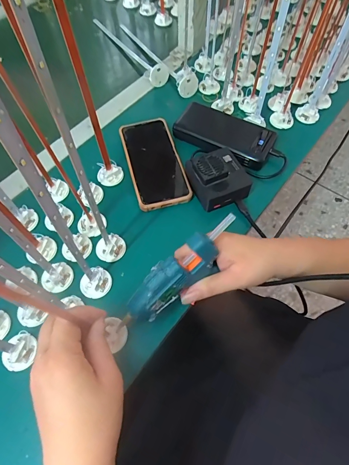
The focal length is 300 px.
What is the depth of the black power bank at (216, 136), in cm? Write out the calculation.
Opposite edges: (180, 116), (269, 153)
Physical size across the line of sight ≈ 15.4 cm
Apparent size = √((269 - 180)² + (153 - 116)²) = 96 px
Distance from the camera = focal length · physical size / apparent size = 300 · 15.4 / 96 = 48.1 cm
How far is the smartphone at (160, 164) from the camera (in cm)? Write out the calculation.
Opposite edges: (144, 121), (168, 206)
Physical size across the line of sight ≈ 13.7 cm
Apparent size = √((168 - 144)² + (206 - 121)²) = 88 px
Distance from the camera = focal length · physical size / apparent size = 300 · 13.7 / 88 = 46.7 cm
